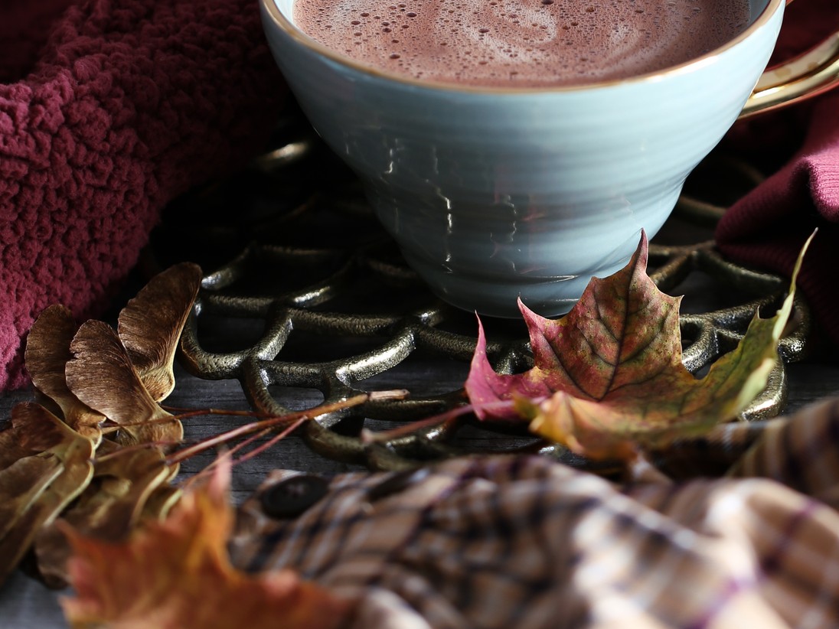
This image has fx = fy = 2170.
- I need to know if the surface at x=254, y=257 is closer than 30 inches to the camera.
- yes
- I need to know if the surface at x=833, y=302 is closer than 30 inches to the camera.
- yes
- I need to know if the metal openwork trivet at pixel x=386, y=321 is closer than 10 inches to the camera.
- no
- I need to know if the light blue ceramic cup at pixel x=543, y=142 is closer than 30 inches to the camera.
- yes
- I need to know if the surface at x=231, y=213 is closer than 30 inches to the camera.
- yes
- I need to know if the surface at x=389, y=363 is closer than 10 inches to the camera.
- no
